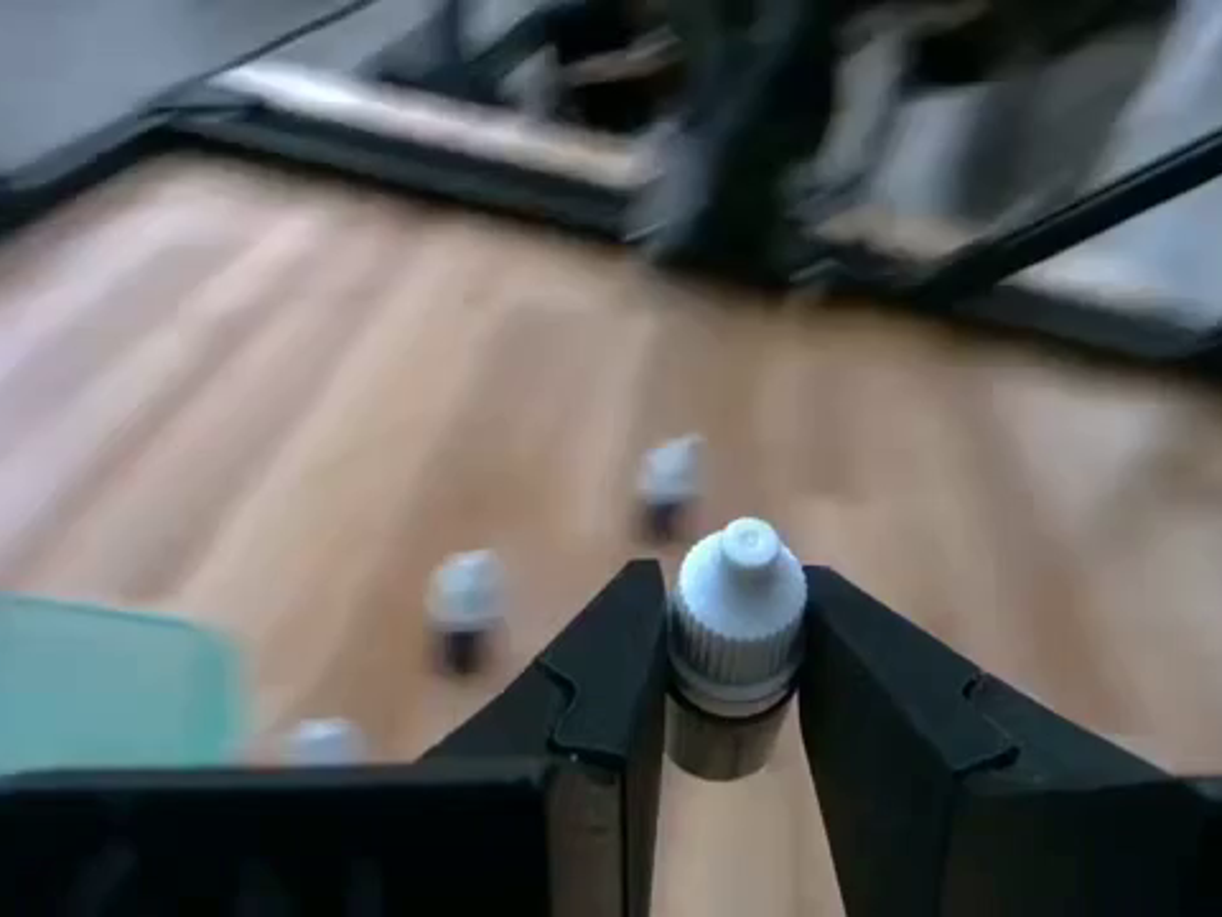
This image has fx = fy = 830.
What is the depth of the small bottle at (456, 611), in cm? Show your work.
Actual size ≈ 2.3 cm
Edge pixels: (428, 609), (499, 614)
Size in the image = √((499 - 428)² + (614 - 609)²) = 71 px
Depth = focal length × actual size / size in the image = 830 × 2.3 / 71 = 26.9 cm
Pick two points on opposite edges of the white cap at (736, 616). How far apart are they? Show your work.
Actual size ≈ 2.4 cm
Edge pixels: (728, 714), (745, 518)
Size in the image = √((745 - 728)² + (714 - 518)²) = 197 px
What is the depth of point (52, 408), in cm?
33.1
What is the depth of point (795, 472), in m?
0.407
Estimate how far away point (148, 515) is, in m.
0.299
